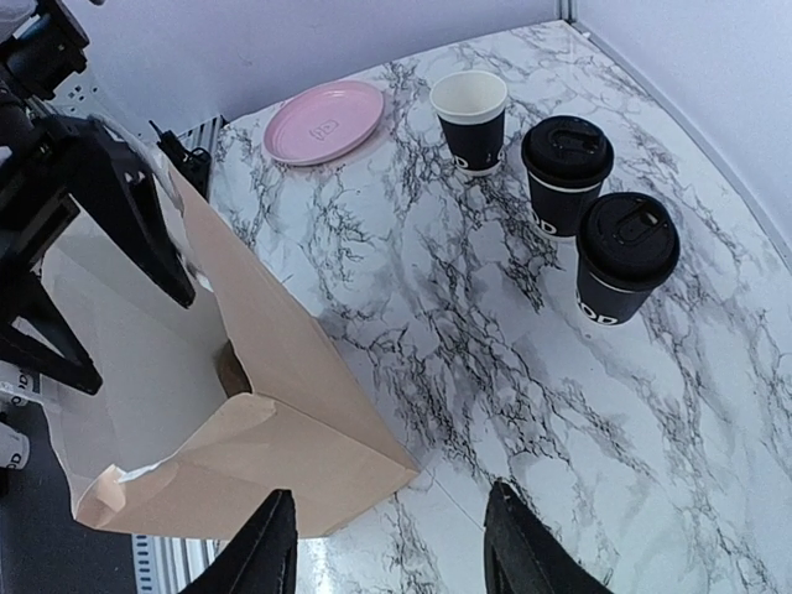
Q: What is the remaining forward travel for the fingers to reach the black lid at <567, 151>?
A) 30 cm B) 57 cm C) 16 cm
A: A)
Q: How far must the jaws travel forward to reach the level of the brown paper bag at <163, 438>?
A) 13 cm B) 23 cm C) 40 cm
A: A)
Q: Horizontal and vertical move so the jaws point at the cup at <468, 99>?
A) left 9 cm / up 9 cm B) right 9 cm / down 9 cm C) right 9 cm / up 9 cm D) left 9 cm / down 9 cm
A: C)
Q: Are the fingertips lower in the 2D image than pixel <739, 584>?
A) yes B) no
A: B)
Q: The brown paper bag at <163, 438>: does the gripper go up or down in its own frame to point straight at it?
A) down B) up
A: A)
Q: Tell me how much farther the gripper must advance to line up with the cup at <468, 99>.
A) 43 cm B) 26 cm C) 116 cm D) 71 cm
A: A)
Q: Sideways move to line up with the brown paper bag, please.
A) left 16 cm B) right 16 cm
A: A)
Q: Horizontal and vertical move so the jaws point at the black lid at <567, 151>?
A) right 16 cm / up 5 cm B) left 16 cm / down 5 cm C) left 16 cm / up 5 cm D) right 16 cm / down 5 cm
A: A)
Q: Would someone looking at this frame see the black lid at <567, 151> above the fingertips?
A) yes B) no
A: A)
